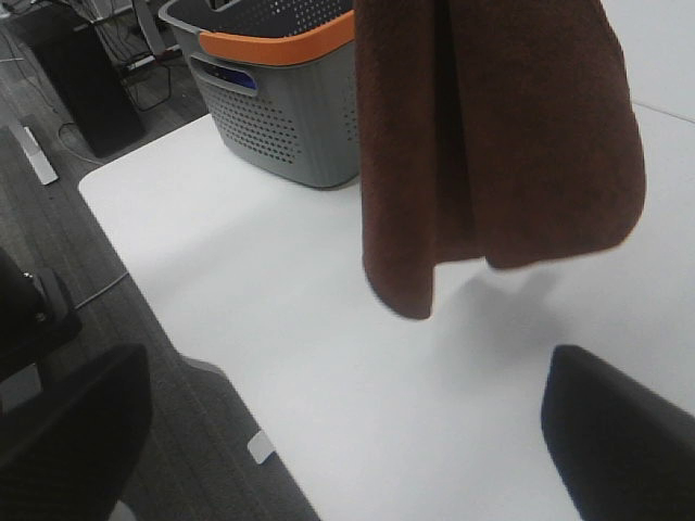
Operator: what depth is the spot at 220,231 at
Report lengths in centimeters. No need to be exact.
Robot: 51 cm
Operator: Please compute the straight-line distance between the spot at 536,328 and the spot at 255,41. Report lengths in centimeters. No need to be exact.
Robot: 30 cm
Operator: Which has the larger depth value, the spot at 356,339 or the spot at 118,221?
Robot: the spot at 118,221
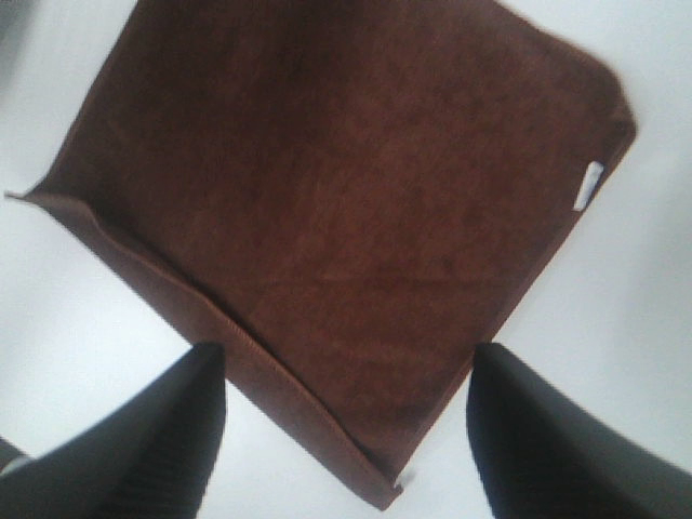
Operator: what depth is the spot at 90,134 at
Report lengths in centimeters. No need to be exact.
Robot: 35 cm
Operator: Please compute the straight-line distance between the spot at 16,220 and the spot at 38,353. Report lengths in centimeters. No need to be exact.
Robot: 9 cm
Operator: Which has the larger depth value, the spot at 7,118 or the spot at 327,273?
Robot: the spot at 7,118
